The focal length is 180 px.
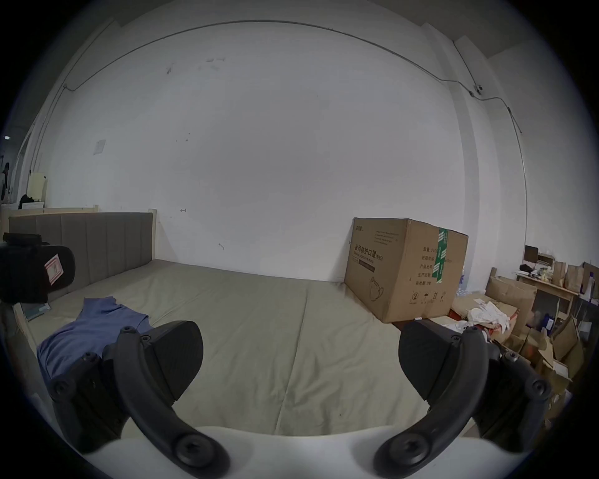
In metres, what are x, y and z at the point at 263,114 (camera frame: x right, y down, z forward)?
(-0.266, -0.939, 1.093)

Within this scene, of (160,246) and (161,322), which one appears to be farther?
(160,246)

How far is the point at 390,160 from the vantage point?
4.025 feet

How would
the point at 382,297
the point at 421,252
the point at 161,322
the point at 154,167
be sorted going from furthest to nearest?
the point at 154,167, the point at 382,297, the point at 421,252, the point at 161,322

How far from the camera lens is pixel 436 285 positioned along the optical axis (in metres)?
0.726

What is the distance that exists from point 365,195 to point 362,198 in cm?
2.9

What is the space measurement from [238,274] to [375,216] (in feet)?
3.578

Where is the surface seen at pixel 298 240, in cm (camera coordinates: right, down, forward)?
(-0.5, 0.7, 123.6)

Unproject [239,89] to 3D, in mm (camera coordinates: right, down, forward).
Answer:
(-485, -1217, 1036)

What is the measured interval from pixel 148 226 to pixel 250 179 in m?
0.838

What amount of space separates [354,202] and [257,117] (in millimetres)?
971

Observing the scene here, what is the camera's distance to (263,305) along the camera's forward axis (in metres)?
0.770

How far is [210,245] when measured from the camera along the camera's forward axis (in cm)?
116.2

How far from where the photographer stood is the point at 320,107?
3.700 ft

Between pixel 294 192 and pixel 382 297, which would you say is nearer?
pixel 382 297

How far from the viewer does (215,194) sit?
112.9cm

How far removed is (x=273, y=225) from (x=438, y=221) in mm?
1507

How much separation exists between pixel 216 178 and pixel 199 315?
92.6cm

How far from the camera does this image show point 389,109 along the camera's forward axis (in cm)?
116.9

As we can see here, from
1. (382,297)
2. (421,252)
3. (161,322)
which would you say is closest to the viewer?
(161,322)

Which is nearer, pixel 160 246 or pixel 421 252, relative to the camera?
pixel 421 252

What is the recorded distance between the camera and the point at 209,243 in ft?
3.805

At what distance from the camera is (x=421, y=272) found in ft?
2.319
